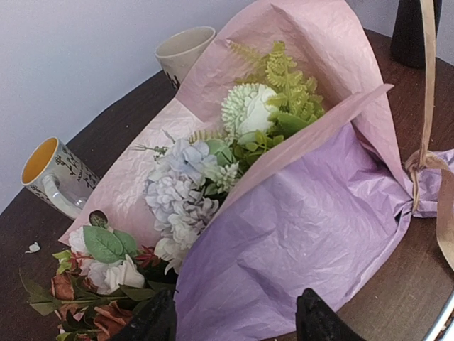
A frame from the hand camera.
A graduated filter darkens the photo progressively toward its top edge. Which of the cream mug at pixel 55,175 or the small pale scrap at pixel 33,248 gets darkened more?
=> The cream mug.
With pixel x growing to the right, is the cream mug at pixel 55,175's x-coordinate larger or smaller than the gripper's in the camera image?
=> Smaller.
